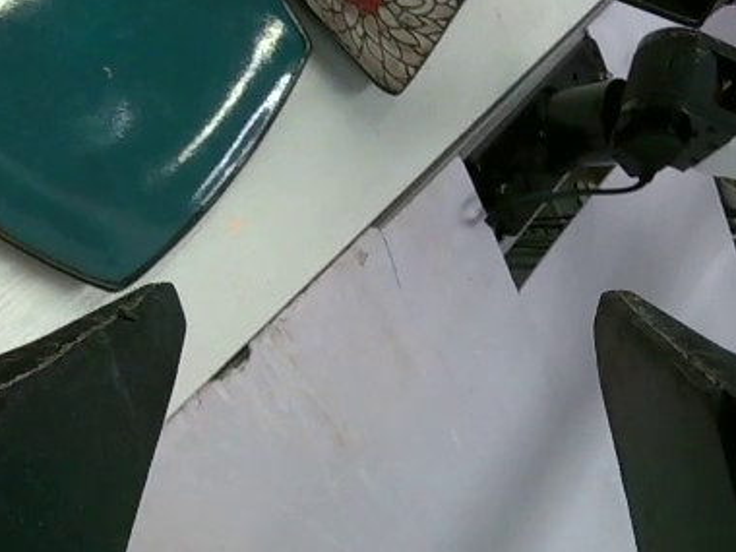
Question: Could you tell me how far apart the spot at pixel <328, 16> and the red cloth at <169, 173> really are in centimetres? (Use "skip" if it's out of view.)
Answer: skip

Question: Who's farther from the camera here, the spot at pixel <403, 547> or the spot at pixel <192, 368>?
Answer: The spot at pixel <403, 547>.

